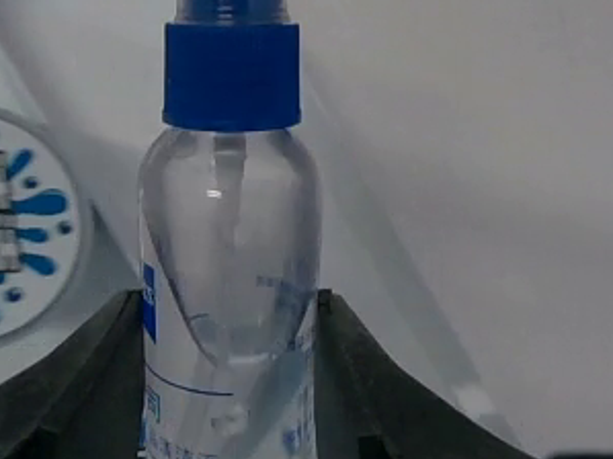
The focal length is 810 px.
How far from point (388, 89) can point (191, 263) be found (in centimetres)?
20.0

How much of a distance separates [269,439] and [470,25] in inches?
9.10

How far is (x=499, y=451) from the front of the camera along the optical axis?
0.080 m

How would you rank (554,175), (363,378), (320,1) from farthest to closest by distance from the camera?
(554,175)
(320,1)
(363,378)

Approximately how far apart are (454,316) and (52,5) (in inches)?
7.47

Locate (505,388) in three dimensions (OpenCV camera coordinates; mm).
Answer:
(79, 63, 328)

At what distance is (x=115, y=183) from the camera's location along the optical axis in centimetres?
27.8

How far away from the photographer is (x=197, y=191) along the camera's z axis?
0.127 meters

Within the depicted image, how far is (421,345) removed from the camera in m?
0.309

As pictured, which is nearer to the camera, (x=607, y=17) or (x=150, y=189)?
(x=150, y=189)

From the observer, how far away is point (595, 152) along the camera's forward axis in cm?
34.5

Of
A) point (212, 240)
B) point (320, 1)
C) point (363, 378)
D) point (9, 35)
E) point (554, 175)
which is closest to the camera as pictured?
point (363, 378)

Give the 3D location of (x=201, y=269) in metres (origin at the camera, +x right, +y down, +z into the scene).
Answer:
(-0.017, 0.006, 0.129)

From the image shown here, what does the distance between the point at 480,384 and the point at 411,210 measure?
0.071 metres

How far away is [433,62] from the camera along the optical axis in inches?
12.61

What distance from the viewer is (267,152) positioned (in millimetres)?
129

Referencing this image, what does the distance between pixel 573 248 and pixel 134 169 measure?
183mm

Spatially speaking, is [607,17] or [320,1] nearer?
[320,1]

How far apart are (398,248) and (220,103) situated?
0.602 feet

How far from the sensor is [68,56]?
273 millimetres

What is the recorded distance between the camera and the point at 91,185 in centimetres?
27.5

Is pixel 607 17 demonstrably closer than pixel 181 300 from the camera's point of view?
No

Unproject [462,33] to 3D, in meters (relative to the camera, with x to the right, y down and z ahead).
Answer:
(0.062, -0.079, 0.325)
